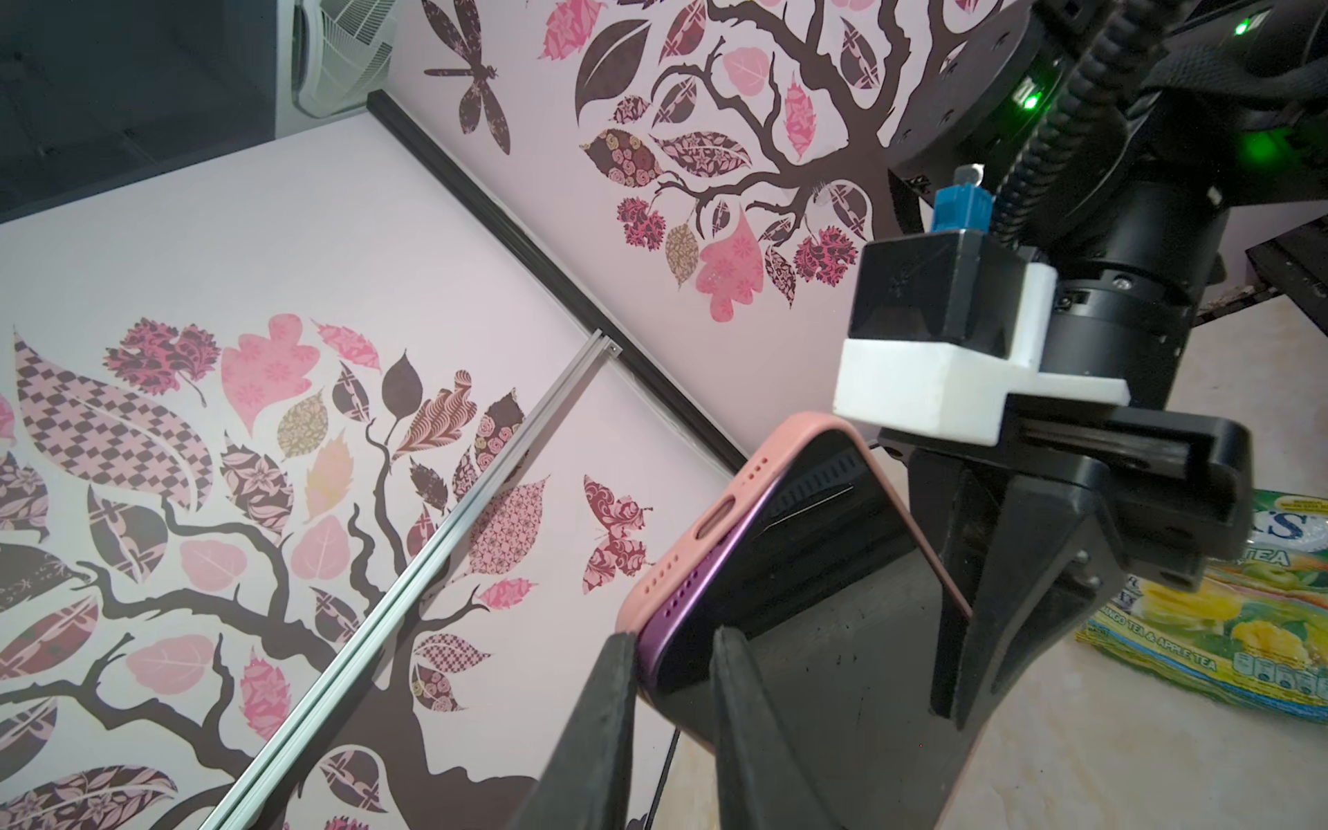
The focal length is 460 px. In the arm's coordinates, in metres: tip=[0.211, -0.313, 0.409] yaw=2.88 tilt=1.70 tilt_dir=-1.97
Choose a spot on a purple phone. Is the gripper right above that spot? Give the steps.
Purple phone: at (690, 611)
Where the gripper would land: (667, 664)
Error right in the picture ≈ 0.011 m
Error up in the picture ≈ 0.000 m
Picture right, in the arm's axes = (cos(yaw), sin(yaw)) = (cos(2.88), sin(2.88)) = (-0.966, 0.259)
Picture up, in the arm's axes = (-sin(yaw), cos(yaw)) = (-0.259, -0.966)
Move = error right × picture right + error up × picture up = 0.011 × (-0.966, 0.259) + 0.000 × (-0.259, -0.966) = (-0.011, 0.003) m
Target = tip + move = (0.211, -0.313) + (-0.011, 0.003) = (0.200, -0.310) m
Distance to move = √((-0.011)² + 0.003²) = 0.011 m
Lined up (within 0.02 m)? 0.011 < 0.02, so yes
